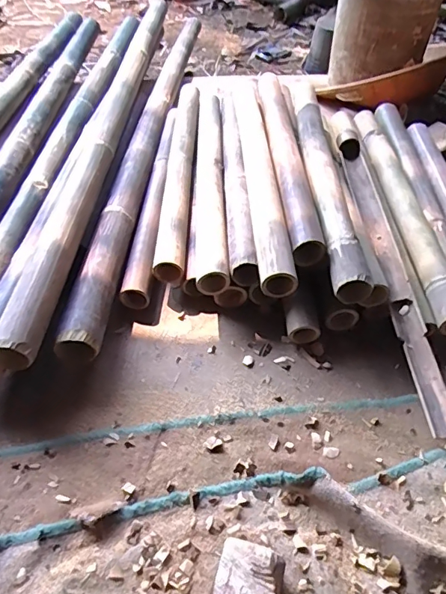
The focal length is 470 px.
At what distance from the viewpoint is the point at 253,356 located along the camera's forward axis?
2.478ft

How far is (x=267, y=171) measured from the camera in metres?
0.865

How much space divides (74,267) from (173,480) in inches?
14.90

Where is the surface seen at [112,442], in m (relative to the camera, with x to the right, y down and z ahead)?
(-0.154, 0.203, 0.652)

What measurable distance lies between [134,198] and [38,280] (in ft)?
1.036

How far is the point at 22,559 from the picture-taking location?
55.1 cm

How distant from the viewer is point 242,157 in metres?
0.939

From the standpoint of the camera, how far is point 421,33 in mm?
1233

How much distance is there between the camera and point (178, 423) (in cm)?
67.4

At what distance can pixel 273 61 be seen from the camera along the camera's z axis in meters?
2.049

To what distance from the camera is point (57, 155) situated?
3.442 ft

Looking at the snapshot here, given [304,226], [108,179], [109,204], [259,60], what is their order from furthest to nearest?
[259,60] → [108,179] → [109,204] → [304,226]

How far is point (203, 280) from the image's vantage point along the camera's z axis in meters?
0.748

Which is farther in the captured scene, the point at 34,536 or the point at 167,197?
the point at 167,197

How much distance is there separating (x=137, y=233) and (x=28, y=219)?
20.6cm

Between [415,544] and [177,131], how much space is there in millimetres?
922

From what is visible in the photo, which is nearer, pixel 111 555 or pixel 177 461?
pixel 111 555

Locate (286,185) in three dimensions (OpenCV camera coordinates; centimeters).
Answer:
(11.2, -19.7, 82.9)

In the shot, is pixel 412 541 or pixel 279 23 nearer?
pixel 412 541

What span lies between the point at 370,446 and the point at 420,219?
44.3 centimetres

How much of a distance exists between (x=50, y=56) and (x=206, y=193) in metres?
0.910

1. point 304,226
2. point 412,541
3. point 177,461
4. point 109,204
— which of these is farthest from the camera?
point 109,204

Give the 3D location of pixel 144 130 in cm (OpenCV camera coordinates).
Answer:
(-18.8, -39.7, 111.4)
